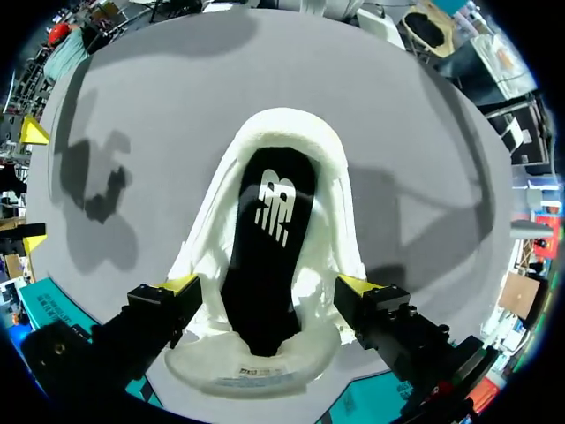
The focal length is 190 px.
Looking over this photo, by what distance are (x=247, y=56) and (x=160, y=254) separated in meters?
0.271

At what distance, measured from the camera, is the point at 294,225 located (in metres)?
0.151

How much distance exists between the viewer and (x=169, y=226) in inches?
7.37

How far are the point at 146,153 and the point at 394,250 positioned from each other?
32.9 cm

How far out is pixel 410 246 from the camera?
19.9cm

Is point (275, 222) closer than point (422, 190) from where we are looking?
Yes

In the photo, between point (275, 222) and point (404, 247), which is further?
point (404, 247)

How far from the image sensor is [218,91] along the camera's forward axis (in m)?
0.181

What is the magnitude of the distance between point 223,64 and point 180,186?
0.167 m

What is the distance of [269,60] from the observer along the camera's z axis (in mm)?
180

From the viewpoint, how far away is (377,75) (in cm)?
18.5

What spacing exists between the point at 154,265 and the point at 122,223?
7.3 centimetres

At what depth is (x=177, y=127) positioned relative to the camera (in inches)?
7.14

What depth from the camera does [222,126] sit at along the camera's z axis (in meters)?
0.184

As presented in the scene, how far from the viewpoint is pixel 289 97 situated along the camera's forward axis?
18.4 centimetres

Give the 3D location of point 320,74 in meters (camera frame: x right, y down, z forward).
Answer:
(0.056, -0.171, 0.184)

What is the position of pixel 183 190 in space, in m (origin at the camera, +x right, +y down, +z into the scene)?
(-0.101, -0.023, 0.186)

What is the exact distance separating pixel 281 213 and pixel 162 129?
0.576 feet

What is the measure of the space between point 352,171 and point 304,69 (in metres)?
0.143

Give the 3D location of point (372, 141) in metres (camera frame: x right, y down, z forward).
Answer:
(0.114, -0.082, 0.190)

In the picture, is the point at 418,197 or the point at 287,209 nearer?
the point at 287,209
